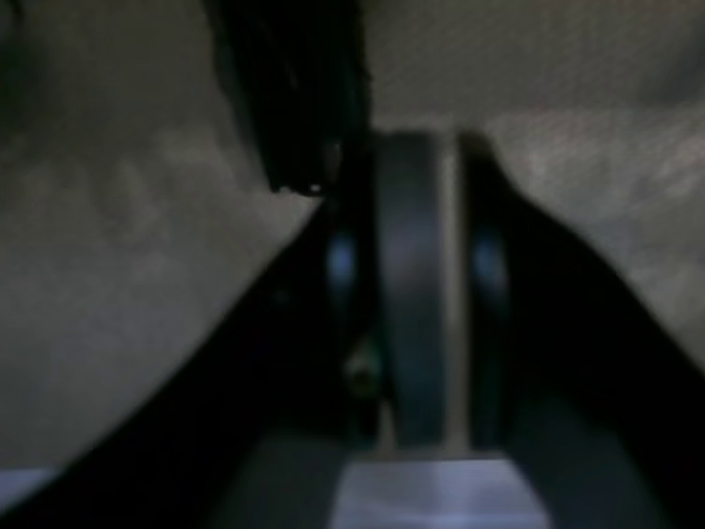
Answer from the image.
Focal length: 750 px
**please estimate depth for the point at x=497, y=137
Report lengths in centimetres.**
about 74.6 cm

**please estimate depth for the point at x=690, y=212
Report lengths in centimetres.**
about 79.4 cm

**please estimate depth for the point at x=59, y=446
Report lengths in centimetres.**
about 117.6 cm

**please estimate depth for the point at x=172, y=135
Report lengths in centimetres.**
about 79.4 cm

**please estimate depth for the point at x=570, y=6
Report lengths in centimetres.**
about 65.2 cm

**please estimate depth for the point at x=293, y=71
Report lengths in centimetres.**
about 67.2 cm

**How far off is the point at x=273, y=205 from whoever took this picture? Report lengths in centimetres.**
about 84.5 cm

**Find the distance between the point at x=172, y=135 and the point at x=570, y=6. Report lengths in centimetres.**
about 41.7 cm

